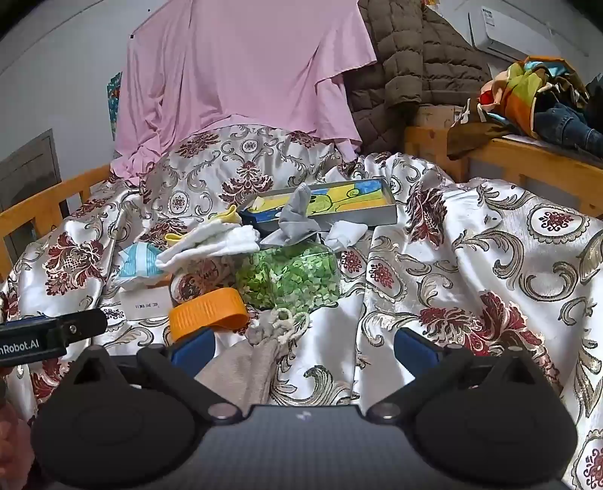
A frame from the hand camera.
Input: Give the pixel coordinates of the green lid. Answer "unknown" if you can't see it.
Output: unknown
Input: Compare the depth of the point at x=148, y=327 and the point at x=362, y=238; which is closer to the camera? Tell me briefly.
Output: Pretty sure it's the point at x=148, y=327.
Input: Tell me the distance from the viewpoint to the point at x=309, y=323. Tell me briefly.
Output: 312 millimetres from the camera.
